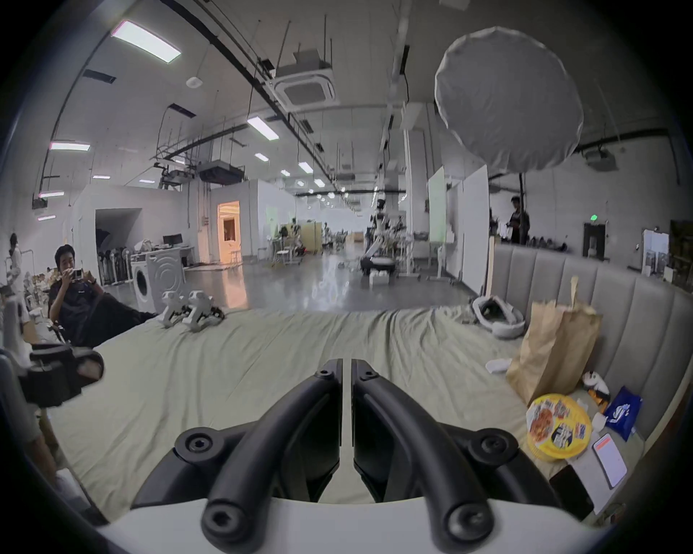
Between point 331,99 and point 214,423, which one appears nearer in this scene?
point 214,423

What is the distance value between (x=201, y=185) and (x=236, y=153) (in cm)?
176.0

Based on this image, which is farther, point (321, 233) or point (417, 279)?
point (321, 233)

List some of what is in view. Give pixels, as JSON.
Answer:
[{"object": "blue packet", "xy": [622, 412]}, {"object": "yellow bowl lid", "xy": [557, 428]}]

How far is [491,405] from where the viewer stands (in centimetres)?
35.7

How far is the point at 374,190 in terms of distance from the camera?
679.3cm

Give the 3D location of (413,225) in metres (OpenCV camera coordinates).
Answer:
(1.889, -1.484, 5.513)

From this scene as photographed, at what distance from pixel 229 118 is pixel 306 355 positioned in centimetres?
618.6

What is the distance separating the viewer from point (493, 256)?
92.2 centimetres

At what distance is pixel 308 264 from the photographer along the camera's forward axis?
5.77m

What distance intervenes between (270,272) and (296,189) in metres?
3.88

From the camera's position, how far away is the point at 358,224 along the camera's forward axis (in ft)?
22.82

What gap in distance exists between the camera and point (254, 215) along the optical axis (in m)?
6.55

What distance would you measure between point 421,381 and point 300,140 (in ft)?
20.34

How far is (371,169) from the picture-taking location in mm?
6968

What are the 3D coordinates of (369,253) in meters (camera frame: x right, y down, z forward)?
(0.478, -0.496, 4.168)

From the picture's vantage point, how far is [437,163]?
5156 mm

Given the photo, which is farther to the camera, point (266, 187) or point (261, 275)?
point (266, 187)
